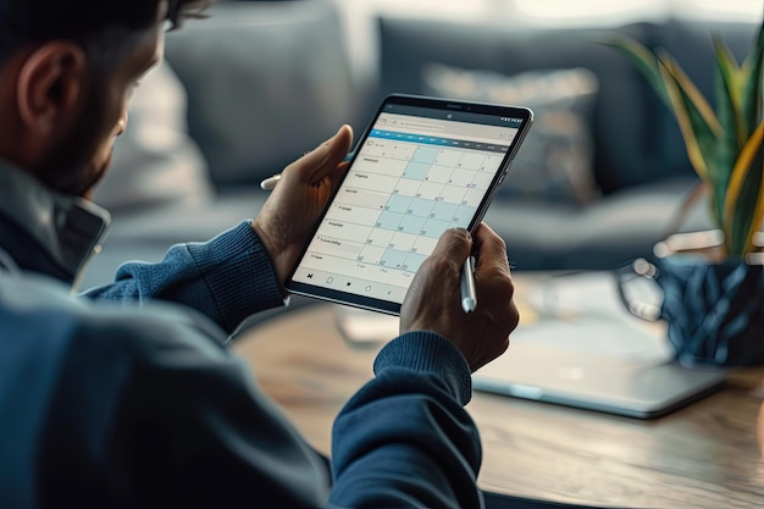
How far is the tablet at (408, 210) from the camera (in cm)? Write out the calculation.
Endpoints: (287, 290), (532, 112)
Physical span ~ 28.8 cm
Span in pixels = sqrt((532 - 287)**2 + (290 - 112)**2) = 303 px
Focal length ~ 1680 px
Distance from the camera = focal length * physical span / span in pixels = 1680 * 28.8 / 303 = 159.7 cm
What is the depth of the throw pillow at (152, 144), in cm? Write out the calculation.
Endpoints: (162, 60), (162, 203)
Physical span ~ 29.2 cm
Span in pixels = 203 - 60 = 143 px
Distance from the camera = focal length * physical span / span in pixels = 1680 * 29.2 / 143 = 343.0 cm
